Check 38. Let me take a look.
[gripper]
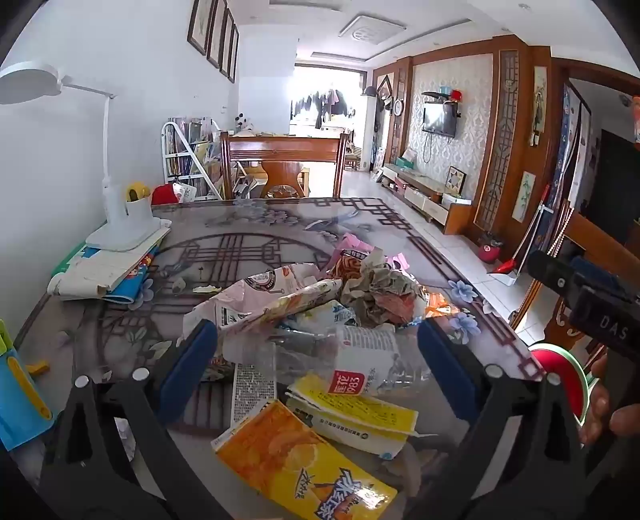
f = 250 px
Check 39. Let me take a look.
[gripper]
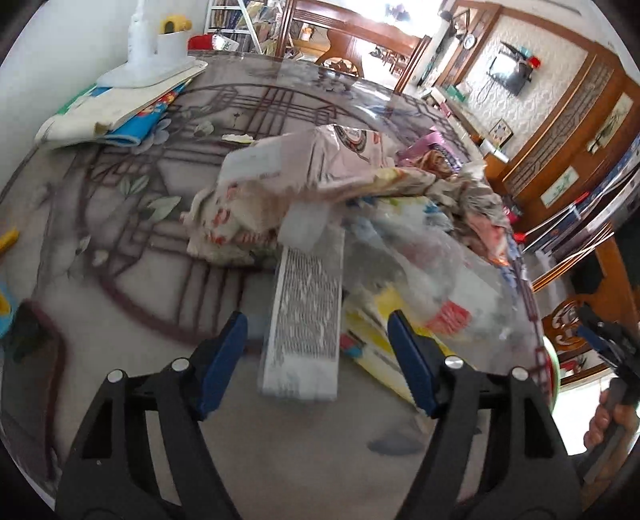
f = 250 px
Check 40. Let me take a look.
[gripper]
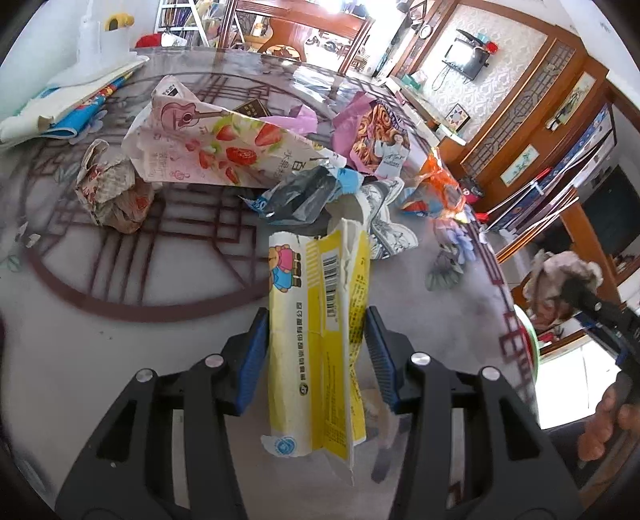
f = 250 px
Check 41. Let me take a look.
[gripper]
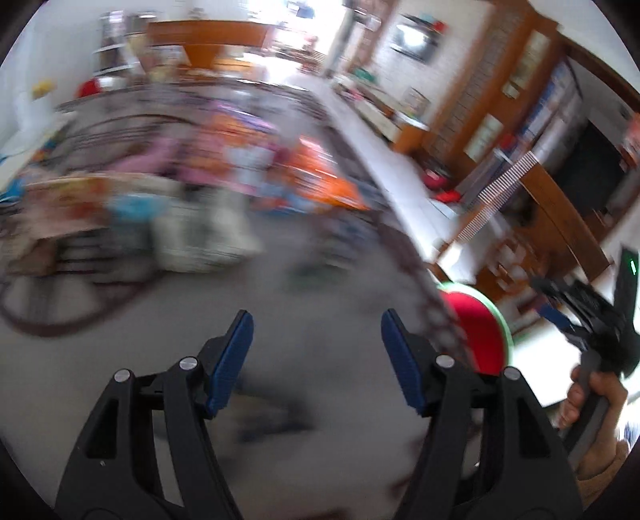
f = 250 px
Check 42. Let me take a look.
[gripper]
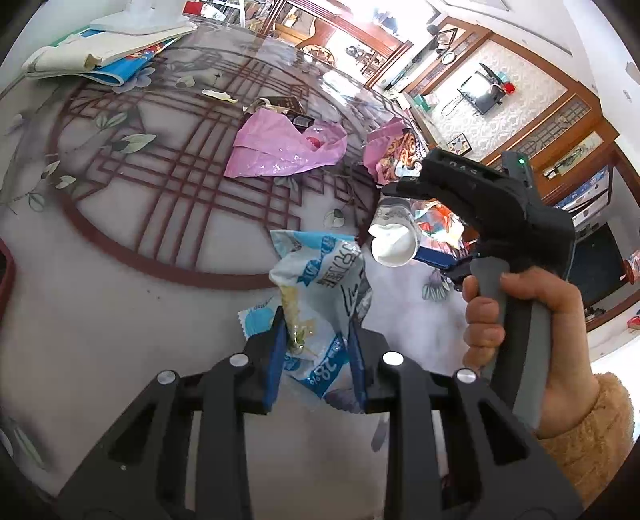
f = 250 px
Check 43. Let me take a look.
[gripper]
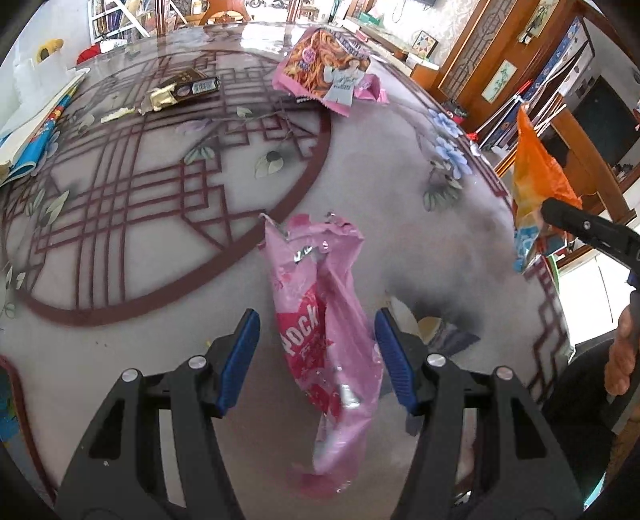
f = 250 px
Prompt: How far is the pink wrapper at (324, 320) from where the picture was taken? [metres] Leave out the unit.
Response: 0.11

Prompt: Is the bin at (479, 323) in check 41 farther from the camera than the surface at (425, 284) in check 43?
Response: Yes

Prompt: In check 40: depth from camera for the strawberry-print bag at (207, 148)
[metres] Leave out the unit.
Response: 0.14

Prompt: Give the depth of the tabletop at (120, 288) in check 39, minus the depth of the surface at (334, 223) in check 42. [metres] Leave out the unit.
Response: -0.10

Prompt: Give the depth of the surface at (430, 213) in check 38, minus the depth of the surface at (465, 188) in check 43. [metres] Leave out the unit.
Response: 2.46

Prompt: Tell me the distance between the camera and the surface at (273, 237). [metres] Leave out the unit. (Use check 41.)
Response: 0.25

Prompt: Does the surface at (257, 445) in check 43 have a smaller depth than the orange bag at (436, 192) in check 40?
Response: Yes

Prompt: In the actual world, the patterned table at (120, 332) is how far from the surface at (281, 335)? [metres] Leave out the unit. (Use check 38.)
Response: 0.26

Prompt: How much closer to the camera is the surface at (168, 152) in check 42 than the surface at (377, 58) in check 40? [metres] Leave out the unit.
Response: 3.39

